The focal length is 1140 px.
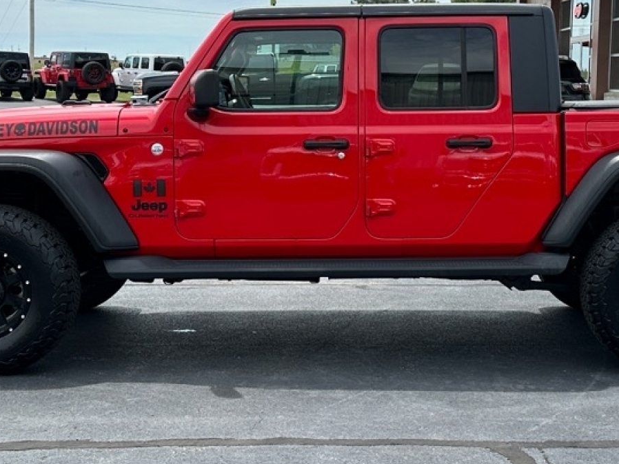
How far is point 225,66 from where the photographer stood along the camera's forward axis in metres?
6.02

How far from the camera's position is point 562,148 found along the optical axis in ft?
19.1

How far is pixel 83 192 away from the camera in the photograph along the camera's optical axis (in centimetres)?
589

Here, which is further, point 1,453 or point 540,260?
point 540,260

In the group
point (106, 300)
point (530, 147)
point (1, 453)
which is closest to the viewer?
point (1, 453)

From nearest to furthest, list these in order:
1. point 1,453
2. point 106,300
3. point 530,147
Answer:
point 1,453, point 530,147, point 106,300

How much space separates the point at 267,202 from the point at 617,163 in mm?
1812

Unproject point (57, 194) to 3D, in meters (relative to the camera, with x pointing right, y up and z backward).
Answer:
(-1.28, 0.19, -5.88)

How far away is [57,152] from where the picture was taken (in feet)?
19.5

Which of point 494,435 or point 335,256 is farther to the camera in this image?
point 335,256

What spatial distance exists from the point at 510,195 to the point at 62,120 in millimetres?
2366

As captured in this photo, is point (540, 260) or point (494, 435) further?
point (540, 260)

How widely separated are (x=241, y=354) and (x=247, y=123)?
138cm

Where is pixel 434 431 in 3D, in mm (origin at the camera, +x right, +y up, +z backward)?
(555, -881, -5061)

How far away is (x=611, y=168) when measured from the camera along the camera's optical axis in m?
5.71

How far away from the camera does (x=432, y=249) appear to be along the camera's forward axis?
5961 mm

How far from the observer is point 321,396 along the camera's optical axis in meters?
5.62

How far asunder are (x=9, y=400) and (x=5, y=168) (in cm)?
116

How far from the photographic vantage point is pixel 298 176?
5879 millimetres

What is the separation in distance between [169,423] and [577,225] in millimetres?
2252

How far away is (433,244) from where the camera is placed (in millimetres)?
5932

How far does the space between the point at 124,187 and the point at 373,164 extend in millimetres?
1296

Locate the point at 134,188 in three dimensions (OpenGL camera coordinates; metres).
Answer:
(-0.90, 0.23, -5.95)
